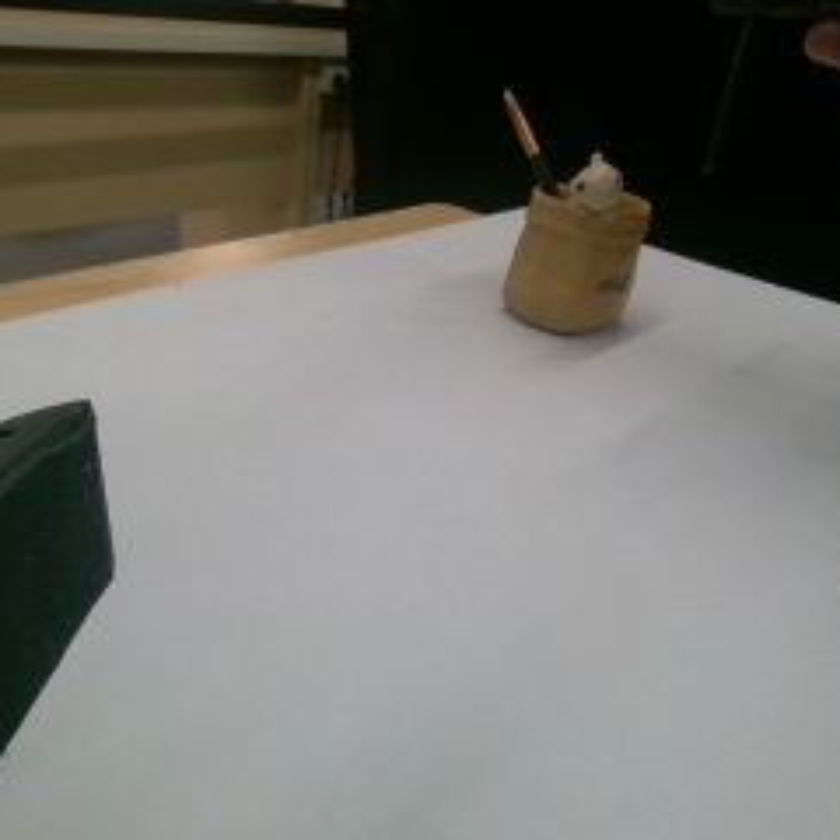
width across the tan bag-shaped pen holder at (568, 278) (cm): 7
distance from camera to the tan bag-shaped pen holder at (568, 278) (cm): 45
